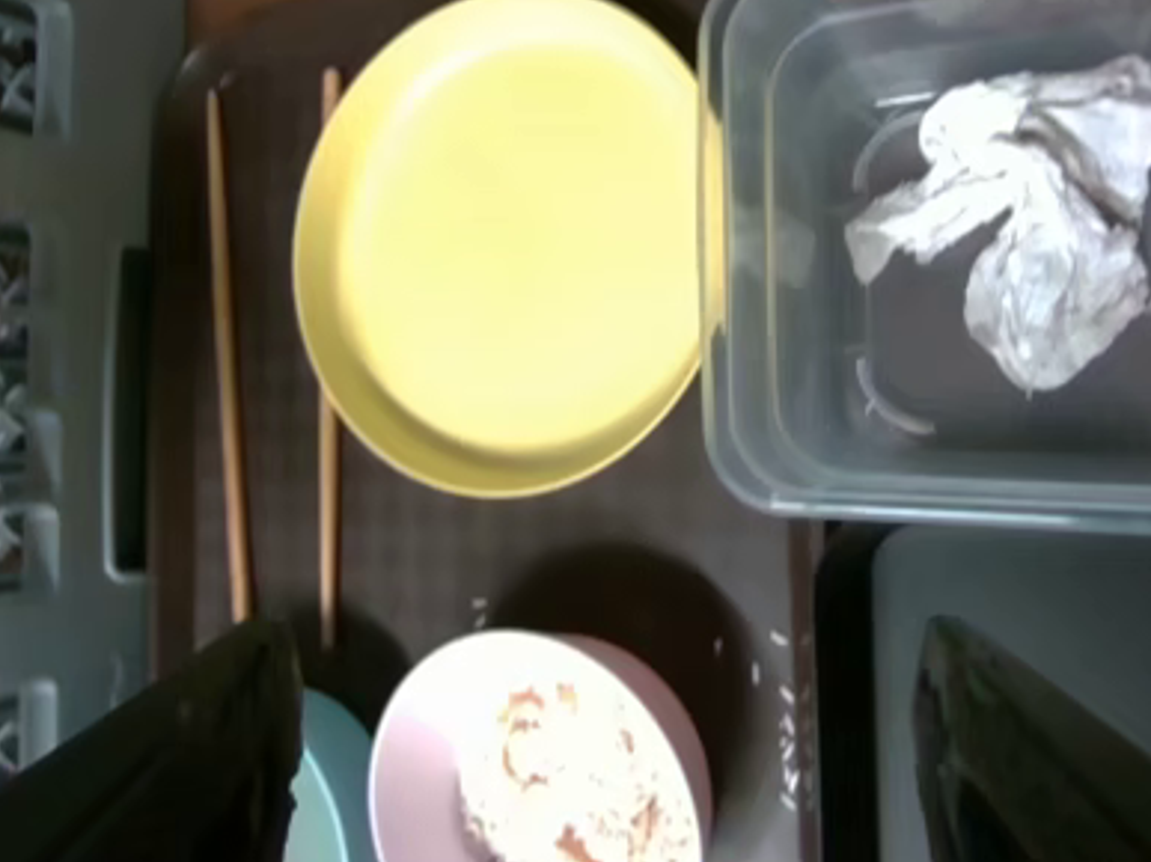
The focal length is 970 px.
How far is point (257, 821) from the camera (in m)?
0.09
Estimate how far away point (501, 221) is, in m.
0.37
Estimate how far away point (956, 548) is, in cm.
29.4
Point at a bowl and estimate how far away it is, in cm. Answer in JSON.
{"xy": [456, 691], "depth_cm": 33.7}
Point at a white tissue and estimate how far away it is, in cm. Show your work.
Position in the image: (1042, 144)
Edge pixels: (967, 323), (1145, 62)
Size in pixels = sqrt((1145 - 967)^2 + (323 - 62)^2) = 316 px
Real size ≈ 8.6 cm
Depth = focal length * real size / size in pixels = 970 * 8.6 / 316 = 26.4 cm
